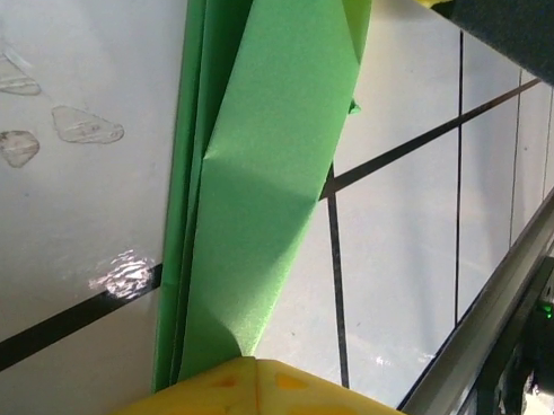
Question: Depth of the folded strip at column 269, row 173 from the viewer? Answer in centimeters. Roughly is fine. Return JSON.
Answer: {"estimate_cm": 9}

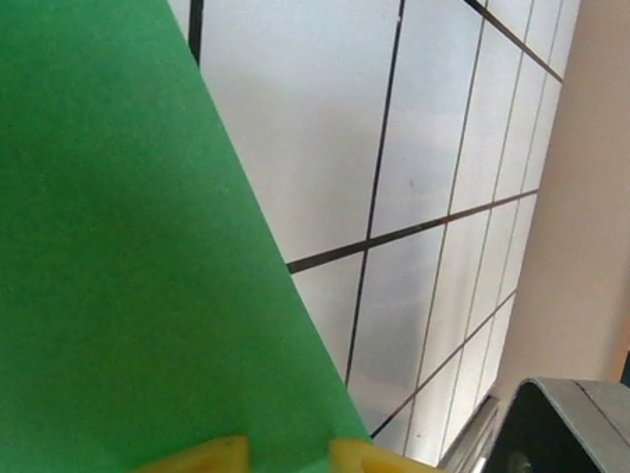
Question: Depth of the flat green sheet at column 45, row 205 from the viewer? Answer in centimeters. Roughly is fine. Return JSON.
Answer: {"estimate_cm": 7}

